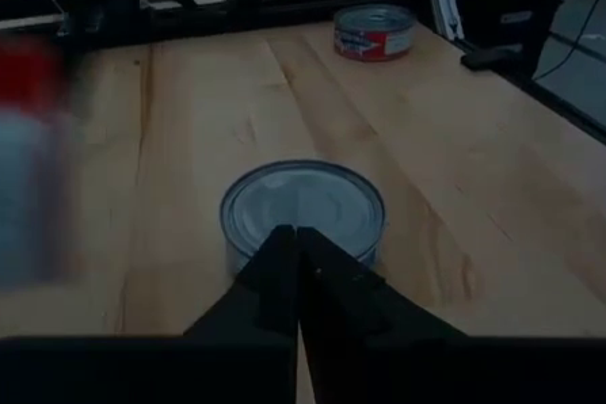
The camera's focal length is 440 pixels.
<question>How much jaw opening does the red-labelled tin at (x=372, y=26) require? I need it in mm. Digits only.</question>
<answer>76</answer>
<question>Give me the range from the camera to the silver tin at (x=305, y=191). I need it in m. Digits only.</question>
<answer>0.245</answer>
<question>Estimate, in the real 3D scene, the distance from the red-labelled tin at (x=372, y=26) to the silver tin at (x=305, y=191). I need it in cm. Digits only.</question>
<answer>27.8</answer>
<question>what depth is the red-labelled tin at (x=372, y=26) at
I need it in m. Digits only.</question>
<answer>0.453</answer>
